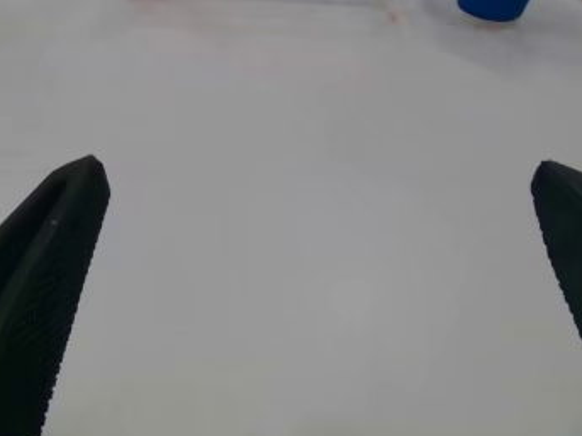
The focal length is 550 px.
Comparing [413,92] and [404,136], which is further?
[413,92]

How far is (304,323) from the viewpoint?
0.27m

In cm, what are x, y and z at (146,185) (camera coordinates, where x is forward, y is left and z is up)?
(32.2, 8.5, 1.9)

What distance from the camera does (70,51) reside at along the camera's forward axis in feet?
1.37

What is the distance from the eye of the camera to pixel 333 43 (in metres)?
0.45

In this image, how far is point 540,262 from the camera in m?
0.30

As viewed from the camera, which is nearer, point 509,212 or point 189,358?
point 189,358

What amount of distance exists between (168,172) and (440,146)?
177 mm

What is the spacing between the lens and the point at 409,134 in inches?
14.64

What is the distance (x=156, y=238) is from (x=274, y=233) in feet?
0.21

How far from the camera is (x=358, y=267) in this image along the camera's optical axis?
11.48 inches

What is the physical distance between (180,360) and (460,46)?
1.154 ft

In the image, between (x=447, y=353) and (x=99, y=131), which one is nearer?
(x=447, y=353)

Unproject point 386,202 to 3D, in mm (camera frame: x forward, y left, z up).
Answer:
(326, -56, 9)

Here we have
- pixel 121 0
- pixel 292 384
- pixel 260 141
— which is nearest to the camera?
pixel 292 384

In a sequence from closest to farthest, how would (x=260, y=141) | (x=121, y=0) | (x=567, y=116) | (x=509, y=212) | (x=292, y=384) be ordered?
(x=292, y=384)
(x=509, y=212)
(x=260, y=141)
(x=567, y=116)
(x=121, y=0)

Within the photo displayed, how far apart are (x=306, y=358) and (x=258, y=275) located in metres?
0.05

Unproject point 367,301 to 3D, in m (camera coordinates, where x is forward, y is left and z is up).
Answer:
(0.278, -0.038, -0.041)

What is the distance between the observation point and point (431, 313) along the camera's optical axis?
0.28 m

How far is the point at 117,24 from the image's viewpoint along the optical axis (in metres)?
0.45

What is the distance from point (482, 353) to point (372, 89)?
217 mm

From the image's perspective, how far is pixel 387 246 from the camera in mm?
302

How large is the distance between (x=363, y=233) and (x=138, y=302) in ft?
0.41
